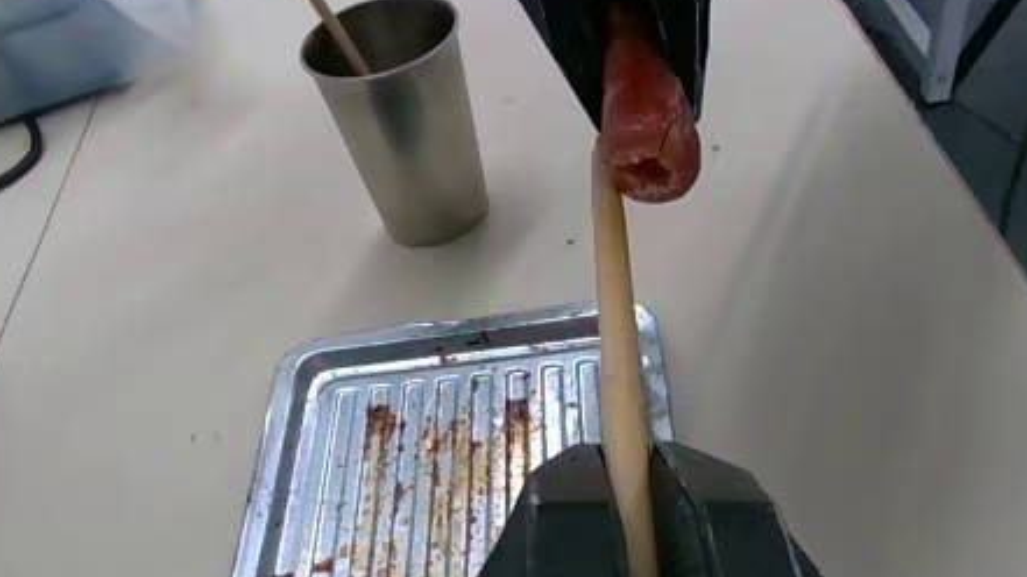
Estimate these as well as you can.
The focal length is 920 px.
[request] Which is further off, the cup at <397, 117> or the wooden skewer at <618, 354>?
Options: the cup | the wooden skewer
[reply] the cup
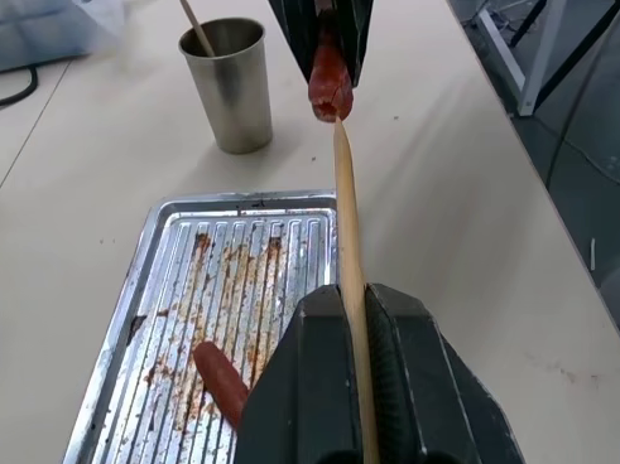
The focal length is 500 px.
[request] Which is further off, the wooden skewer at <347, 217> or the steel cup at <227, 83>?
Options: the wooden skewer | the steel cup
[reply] the steel cup
